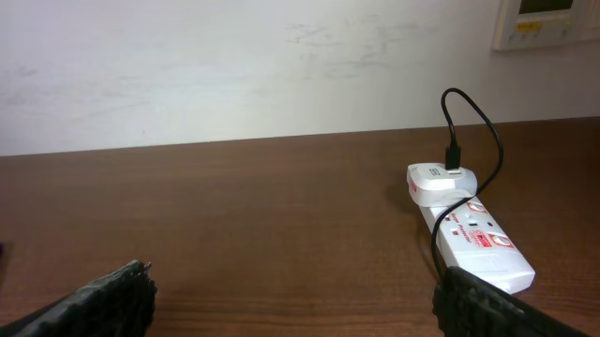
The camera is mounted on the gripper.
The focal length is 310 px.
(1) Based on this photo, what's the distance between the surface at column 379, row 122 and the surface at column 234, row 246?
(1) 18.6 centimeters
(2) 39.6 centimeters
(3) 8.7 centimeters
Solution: (2)
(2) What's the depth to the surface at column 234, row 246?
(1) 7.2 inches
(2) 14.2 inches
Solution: (2)
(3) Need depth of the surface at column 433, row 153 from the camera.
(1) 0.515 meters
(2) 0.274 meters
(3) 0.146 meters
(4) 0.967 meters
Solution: (1)
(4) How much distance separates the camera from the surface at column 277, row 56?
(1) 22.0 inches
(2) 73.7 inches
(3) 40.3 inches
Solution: (1)
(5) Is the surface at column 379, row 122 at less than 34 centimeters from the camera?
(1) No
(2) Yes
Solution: (1)
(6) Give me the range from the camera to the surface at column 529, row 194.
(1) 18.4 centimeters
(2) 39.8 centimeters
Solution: (2)
